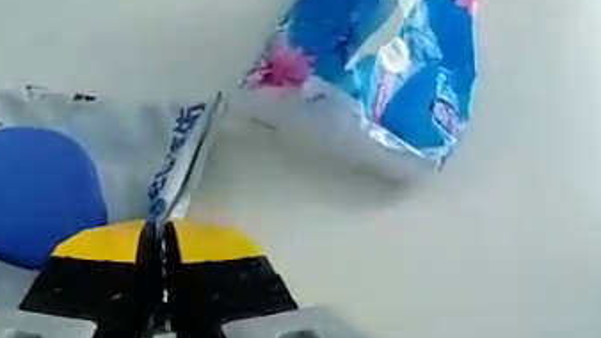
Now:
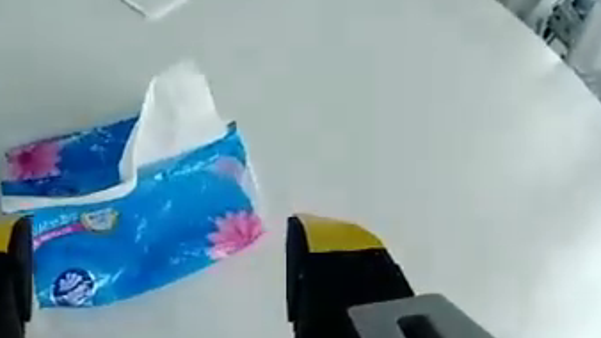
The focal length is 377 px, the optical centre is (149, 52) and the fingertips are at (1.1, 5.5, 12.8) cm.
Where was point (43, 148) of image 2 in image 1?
[275, 55]
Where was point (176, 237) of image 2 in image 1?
[445, 21]
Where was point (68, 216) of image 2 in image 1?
[373, 72]
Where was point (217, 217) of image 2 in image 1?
out of view
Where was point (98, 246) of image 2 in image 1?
[418, 76]
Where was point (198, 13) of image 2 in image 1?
out of view
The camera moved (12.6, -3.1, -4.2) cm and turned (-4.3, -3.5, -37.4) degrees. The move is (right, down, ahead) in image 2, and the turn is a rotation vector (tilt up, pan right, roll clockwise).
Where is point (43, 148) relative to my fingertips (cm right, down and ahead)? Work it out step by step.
Match in image 1: (275, 55)
Lens distortion: small
Corrected for the turn = (275, 55) rotated by (4.3, 3.5, 37.4) degrees = (279, 113)
Disparity in x = 279 - 43 = 236 px
Pixels from centre = 279 - 149 = 130 px
Depth = (focal length × move right - pixels from centre × move ahead) / disparity = (377 × 12.6 - 130 × (-4.2)) / 236 = (4750.2 - (-546)) / 236 = 5296.2 / 236 = 22.4 cm
Right of the camera ≈ -6.7 cm
Down from the camera ≈ 6.0 cm
Offset = (right, down, depth) - fingertips = (-6.7, 6.0, 22.4) - (1.1, 5.5, 12.8) = (-7.8, 0.5, 9.6) cm
Between the fingers? no
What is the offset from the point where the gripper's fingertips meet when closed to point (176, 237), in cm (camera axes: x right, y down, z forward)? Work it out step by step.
Match in image 1: (445, 21)
Lens distortion: too large to triangulate
Depth by eye ≈ 18.5 cm
Right of the camera ≈ 1.5 cm
Down from the camera ≈ 9.9 cm
Offset = (right, down, depth) - fingertips = (1.5, 9.9, 18.5) - (1.1, 5.5, 12.8) = (0.4, 4.4, 5.7) cm
Between the fingers? no
